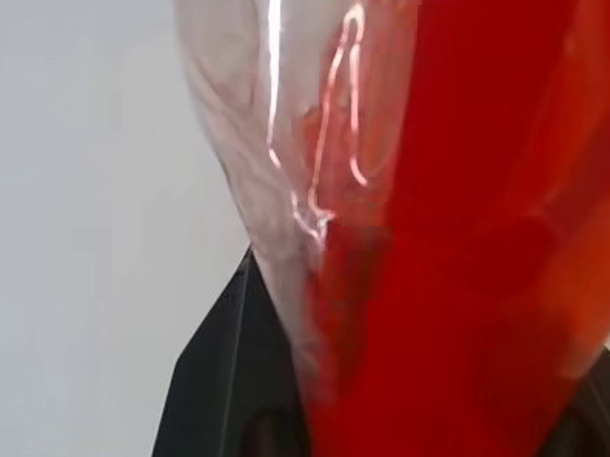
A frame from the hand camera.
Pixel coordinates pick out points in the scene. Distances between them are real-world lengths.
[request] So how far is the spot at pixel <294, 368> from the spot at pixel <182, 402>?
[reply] 0.5 inches
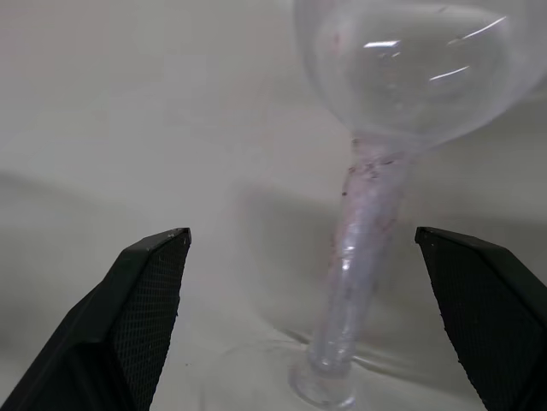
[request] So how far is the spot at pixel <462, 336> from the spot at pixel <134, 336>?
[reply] 2.9 inches
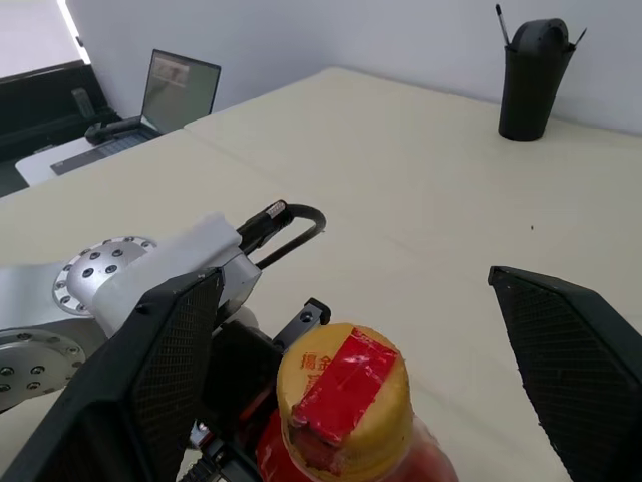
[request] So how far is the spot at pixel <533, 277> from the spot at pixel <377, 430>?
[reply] 1.9 inches
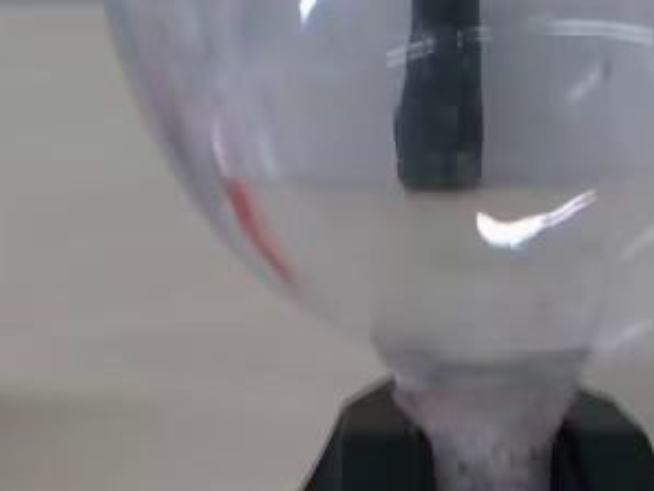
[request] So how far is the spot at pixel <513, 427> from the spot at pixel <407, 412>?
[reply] 0.4 inches
